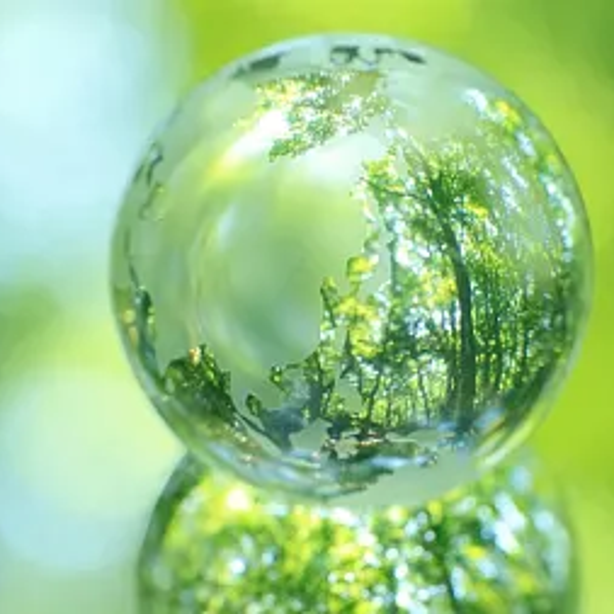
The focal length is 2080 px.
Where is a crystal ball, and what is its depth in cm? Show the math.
Pixel: (350, 270)
Opposite edges: (112, 256), (588, 285)
Size in pixels = sqrt((588 - 112)^2 + (285 - 256)^2) = 477 px
Physical size ≈ 6.0 cm
Distance from the camera = focal length * physical size / size in pixels = 2080 * 6.0 / 477 = 26.2 cm
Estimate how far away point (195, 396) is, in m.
0.265
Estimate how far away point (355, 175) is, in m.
0.258
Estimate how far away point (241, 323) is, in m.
0.258
